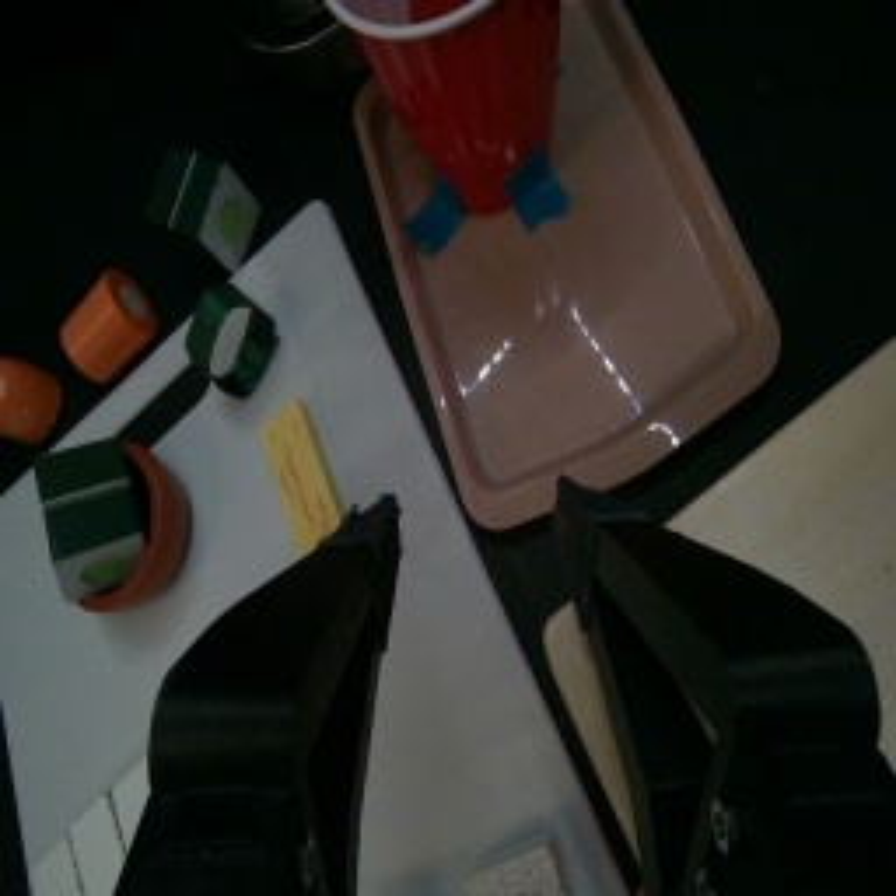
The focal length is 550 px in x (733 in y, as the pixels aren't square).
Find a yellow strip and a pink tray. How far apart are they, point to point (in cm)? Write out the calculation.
Yellow strip: pixel (302, 474), depth ≈ 27.9 cm
Pink tray: pixel (666, 334), depth ≈ 24.9 cm
Offset in the image plane ≈ 18.0 cm
Depth offset = 27.9 - 24.9 = 3.0 cm
Total distance = sqrt(offset in the image plane^2 + depth offset^2) = sqrt(18.0^2 + 3.0^2) = 18.2 cm
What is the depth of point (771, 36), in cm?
26.4
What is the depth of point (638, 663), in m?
0.11
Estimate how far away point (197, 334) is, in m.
0.28
